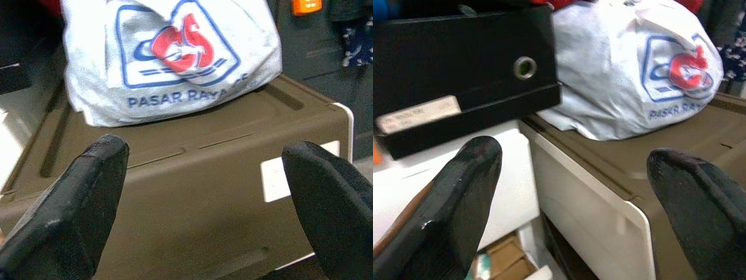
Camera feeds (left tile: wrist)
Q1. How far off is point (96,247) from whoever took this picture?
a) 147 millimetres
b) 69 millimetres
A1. b

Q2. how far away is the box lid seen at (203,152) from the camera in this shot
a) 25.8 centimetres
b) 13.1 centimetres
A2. a

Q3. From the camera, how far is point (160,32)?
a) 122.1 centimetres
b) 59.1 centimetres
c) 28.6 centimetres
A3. c

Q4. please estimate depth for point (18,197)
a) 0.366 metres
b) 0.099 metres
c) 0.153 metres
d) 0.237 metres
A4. d

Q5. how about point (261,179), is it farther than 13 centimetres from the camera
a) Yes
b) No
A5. a

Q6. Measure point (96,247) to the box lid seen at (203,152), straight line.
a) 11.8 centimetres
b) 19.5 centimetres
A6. b

